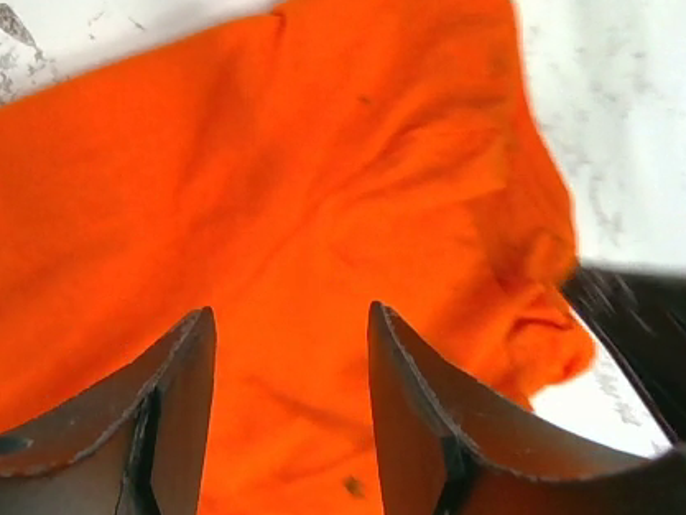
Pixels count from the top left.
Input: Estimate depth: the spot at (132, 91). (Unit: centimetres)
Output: 21.1 cm
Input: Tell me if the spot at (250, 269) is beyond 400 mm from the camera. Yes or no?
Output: no
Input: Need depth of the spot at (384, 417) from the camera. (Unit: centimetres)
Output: 12.5 cm
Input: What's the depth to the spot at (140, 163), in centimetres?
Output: 21.6 cm
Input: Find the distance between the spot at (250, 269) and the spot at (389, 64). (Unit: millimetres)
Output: 101 mm
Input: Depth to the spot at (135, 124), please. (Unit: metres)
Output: 0.213 m
